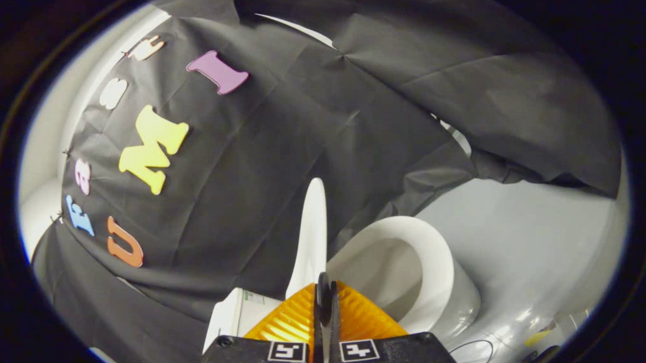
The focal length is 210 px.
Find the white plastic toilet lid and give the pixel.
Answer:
(311, 239)

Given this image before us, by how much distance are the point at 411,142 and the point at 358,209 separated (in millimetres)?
500

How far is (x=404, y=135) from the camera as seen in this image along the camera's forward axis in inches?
34.63

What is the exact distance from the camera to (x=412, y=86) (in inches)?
23.55

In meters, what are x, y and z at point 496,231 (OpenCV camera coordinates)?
(0.624, 0.183, 0.520)

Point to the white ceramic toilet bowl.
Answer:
[423,271]

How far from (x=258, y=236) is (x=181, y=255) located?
1.558 feet

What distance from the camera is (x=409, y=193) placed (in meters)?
1.04

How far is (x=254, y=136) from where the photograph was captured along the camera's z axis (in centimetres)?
86.6

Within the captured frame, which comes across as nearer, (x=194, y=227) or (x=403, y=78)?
(x=403, y=78)

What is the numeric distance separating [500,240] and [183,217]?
1348 millimetres

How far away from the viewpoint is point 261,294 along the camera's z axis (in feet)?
3.54

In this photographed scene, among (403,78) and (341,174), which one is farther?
(341,174)

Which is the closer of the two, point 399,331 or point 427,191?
point 399,331

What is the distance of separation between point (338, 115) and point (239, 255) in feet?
3.12

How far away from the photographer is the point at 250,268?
39.79 inches

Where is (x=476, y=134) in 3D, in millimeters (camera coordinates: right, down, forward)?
(516, -204, 541)

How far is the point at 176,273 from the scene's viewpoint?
857 millimetres

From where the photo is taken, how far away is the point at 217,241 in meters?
0.92
